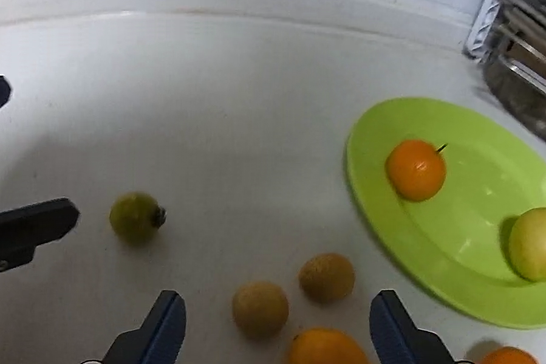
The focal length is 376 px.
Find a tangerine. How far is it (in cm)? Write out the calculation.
Pixel: (417, 169)
Opposite edges: (393, 147), (438, 192)
Span in the image = √((438 − 393)² + (192 − 147)²) = 64 px
Physical span ≈ 4.1 cm
Distance from the camera = focal length × physical span ÷ span in the image = 376 × 4.1 ÷ 64 = 24.1 cm
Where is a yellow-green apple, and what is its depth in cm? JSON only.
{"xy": [541, 243], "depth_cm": 19.0}
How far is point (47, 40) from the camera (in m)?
0.33
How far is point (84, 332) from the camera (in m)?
0.16
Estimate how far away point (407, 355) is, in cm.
8.1
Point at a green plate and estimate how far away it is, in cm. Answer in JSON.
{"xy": [485, 203], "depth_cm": 25.8}
